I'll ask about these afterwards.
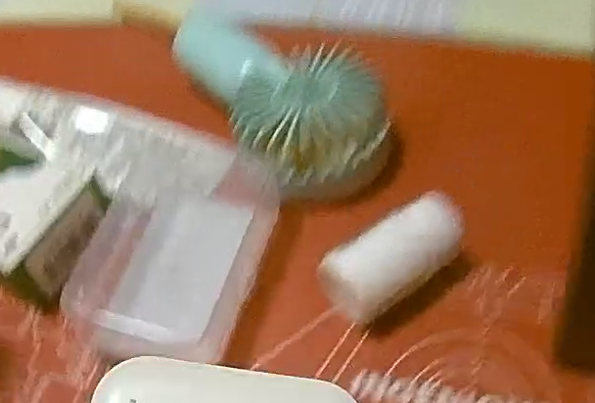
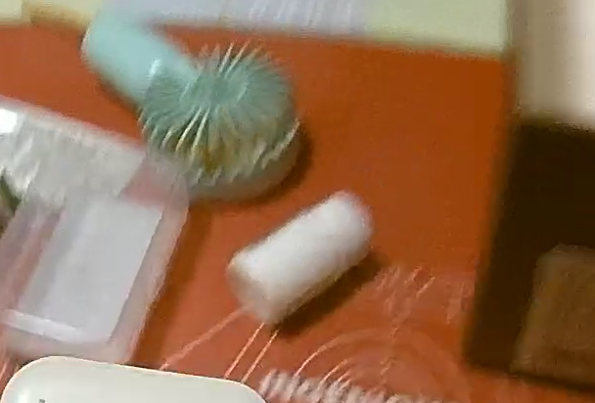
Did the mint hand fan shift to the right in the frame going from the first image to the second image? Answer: no
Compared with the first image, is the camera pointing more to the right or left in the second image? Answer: right
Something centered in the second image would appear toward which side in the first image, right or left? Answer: right
